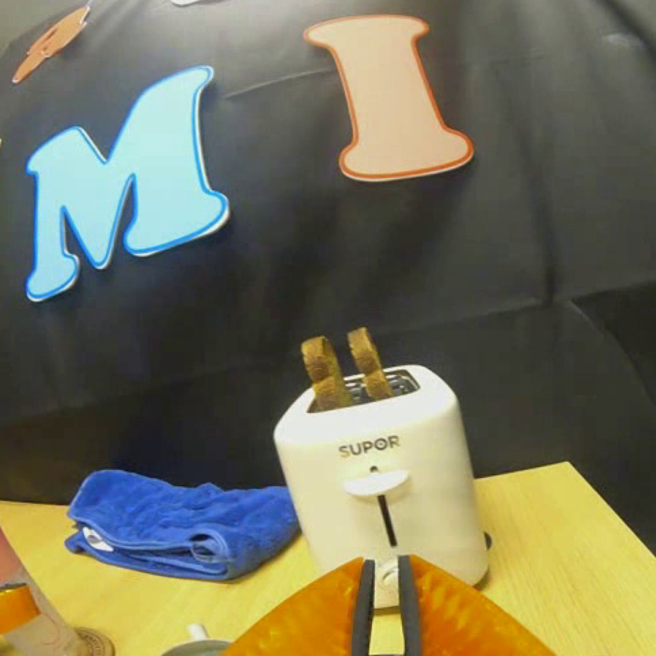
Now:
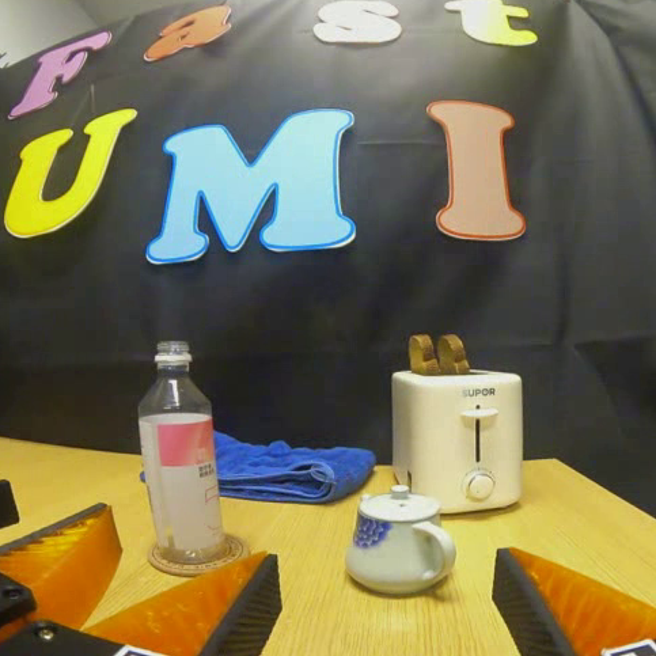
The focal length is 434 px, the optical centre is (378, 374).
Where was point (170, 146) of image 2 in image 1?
[32, 164]
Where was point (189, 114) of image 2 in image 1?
[50, 125]
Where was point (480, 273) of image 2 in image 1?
[419, 224]
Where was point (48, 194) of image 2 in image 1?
out of view
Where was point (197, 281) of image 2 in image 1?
[78, 311]
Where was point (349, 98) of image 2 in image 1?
[211, 53]
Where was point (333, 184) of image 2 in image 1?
[195, 154]
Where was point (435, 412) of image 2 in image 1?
[308, 483]
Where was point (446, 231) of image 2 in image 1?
[357, 176]
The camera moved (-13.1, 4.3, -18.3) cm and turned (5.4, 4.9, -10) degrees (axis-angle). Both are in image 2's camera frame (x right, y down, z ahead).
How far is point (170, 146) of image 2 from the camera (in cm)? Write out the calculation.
In image 1: (32, 164)
Lens distortion: too large to triangulate
Estimated depth ≈ 61.0 cm
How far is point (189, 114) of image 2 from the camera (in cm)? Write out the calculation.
In image 1: (50, 125)
Lens distortion: too large to triangulate
Estimated depth ≈ 61.3 cm
